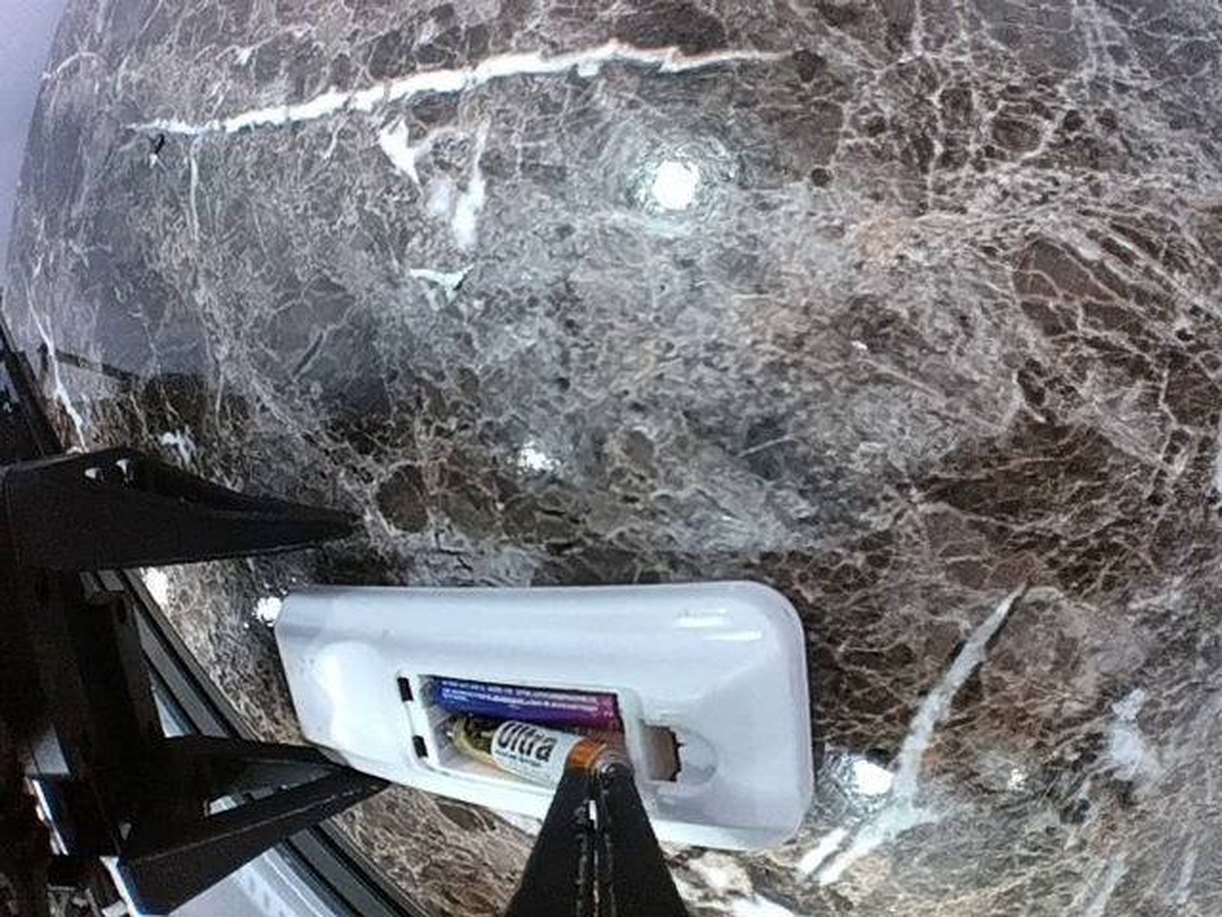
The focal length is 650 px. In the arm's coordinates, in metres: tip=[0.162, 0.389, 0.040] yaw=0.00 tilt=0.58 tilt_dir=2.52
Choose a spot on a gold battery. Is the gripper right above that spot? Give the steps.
Gold battery: pixel (516, 747)
Going straight down, the gripper lands at: (625, 760)
Error right in the picture ≈ -0.022 m
Error up in the picture ≈ -0.003 m
Picture right, in the arm's axes = (cos(yaw), sin(yaw)) = (cos(0.00), sin(0.00)) = (1.000, 0.000)
Picture up, in the arm's axes = (-sin(yaw), cos(yaw)) = (0.000, 1.000)
Move = error right · picture right + error up · picture up = -0.022 · (1.000, 0.000) + (-0.003) · (0.000, 1.000) = (-0.022, -0.003) m
New position = tip + move = (0.162, 0.389) + (-0.022, -0.003) = (0.140, 0.386) m
Length of the move = √((-0.022)² + (-0.003)²) = 0.022 m
Lined up (within 0.02 m)? 0.022 ≥ 0.02, so no
